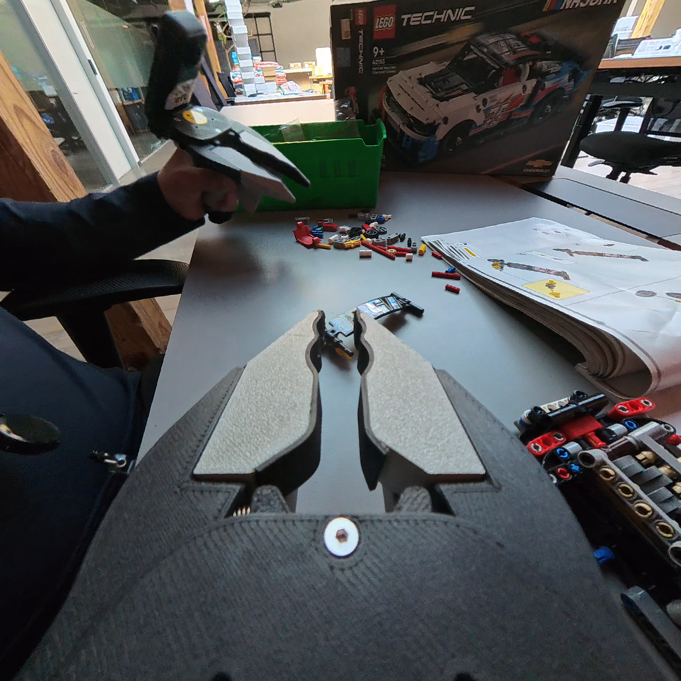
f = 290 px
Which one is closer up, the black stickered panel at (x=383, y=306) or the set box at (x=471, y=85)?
black stickered panel
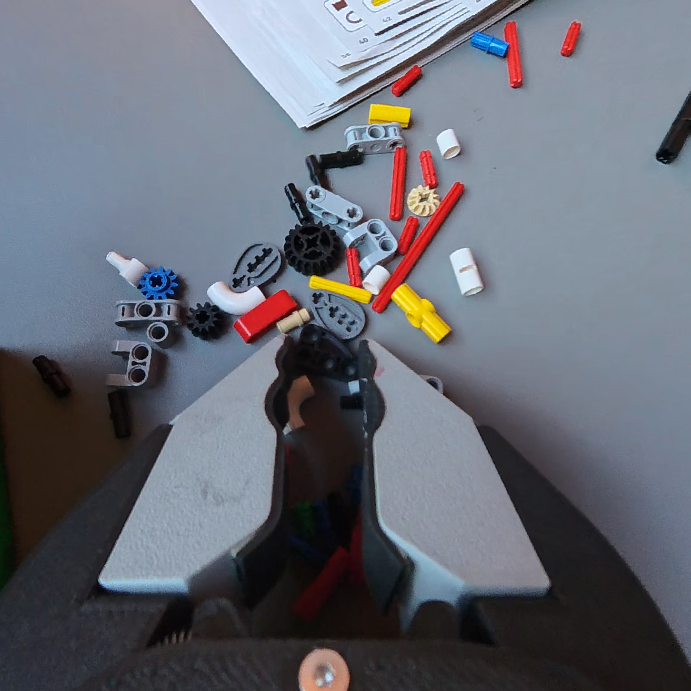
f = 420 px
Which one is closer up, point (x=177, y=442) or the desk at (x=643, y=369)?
point (x=177, y=442)
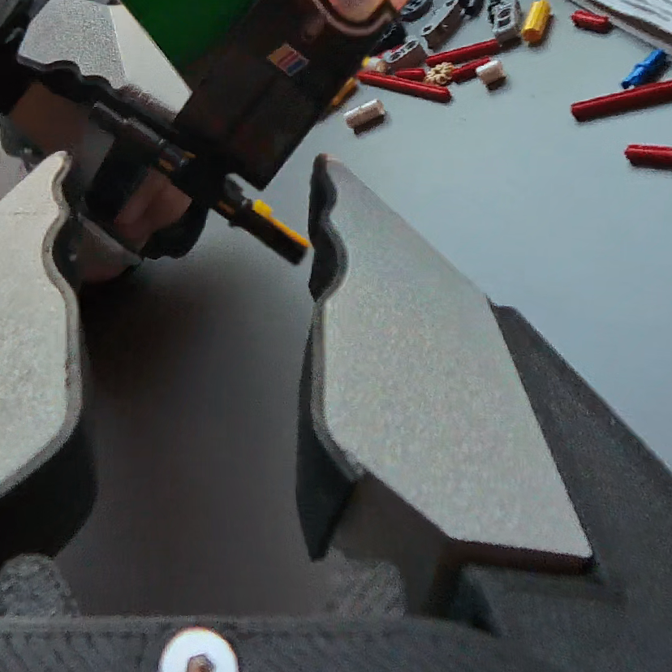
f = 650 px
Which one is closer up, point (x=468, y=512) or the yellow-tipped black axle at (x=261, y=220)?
point (x=468, y=512)
